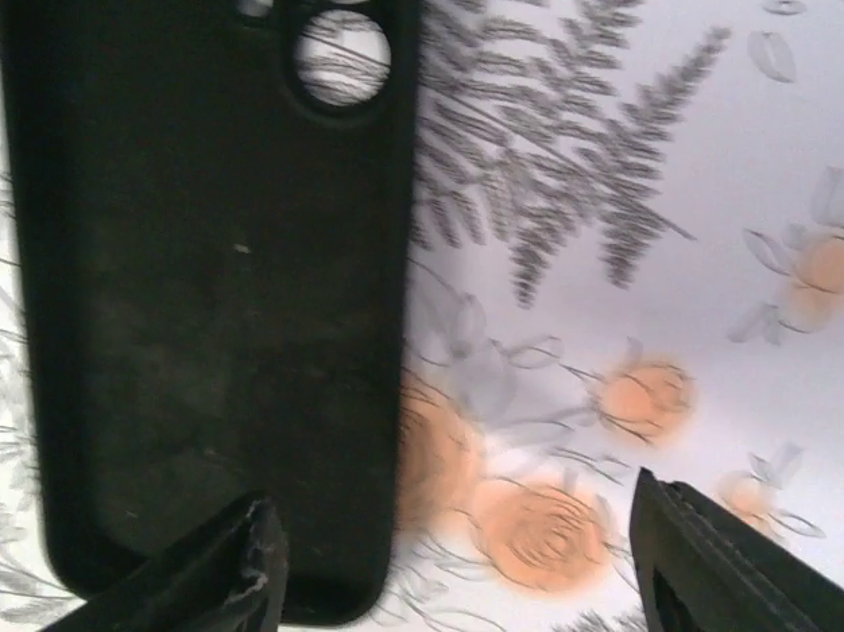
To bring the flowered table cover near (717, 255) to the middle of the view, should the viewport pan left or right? right
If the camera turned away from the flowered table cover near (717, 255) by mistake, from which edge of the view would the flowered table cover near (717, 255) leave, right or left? right
